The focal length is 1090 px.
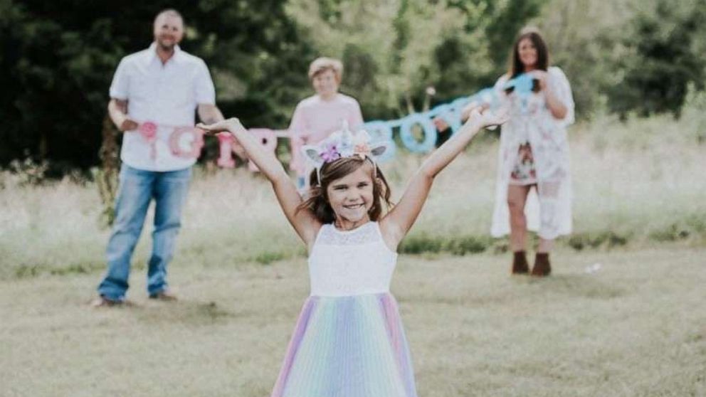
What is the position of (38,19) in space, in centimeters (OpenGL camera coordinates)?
(-392, 223, -1362)

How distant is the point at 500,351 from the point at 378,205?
177 centimetres

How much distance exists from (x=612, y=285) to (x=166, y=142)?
9.51ft

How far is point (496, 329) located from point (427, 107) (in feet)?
22.0

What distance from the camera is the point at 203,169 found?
13.2m

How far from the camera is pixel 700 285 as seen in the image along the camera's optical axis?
6730mm

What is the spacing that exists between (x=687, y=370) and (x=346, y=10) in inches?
696

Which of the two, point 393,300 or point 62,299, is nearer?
point 393,300

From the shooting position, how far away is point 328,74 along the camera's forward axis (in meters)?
7.34

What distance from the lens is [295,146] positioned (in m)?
7.88

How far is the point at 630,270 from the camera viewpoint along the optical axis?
7406 mm

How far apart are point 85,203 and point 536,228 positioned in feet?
14.4

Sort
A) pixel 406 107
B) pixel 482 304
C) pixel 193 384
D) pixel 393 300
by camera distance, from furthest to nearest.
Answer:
1. pixel 406 107
2. pixel 482 304
3. pixel 193 384
4. pixel 393 300

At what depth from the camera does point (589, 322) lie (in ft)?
18.8

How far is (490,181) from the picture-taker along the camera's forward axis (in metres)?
11.3

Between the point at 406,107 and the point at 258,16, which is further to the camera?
the point at 406,107

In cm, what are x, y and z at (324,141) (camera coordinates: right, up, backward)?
(-9, 18, -342)

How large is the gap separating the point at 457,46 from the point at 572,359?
15.7 meters

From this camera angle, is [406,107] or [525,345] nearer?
[525,345]

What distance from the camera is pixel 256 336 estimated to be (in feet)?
18.3

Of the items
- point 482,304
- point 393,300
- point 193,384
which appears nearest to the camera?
point 393,300

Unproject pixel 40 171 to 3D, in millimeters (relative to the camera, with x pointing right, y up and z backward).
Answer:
(-3205, 274, -11203)

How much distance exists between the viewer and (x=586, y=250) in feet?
28.1
